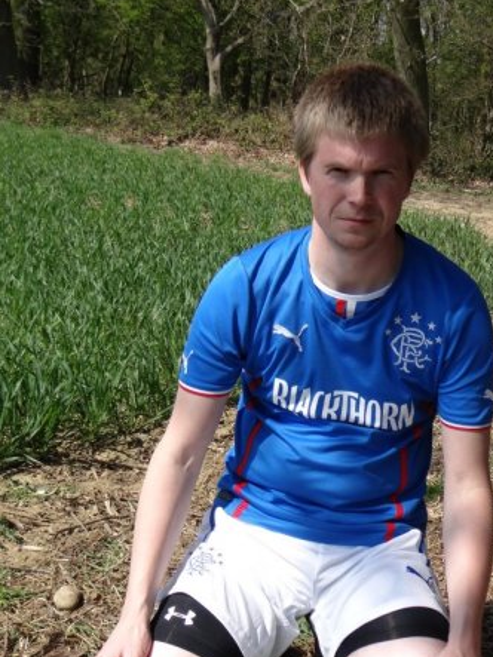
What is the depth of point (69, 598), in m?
2.498
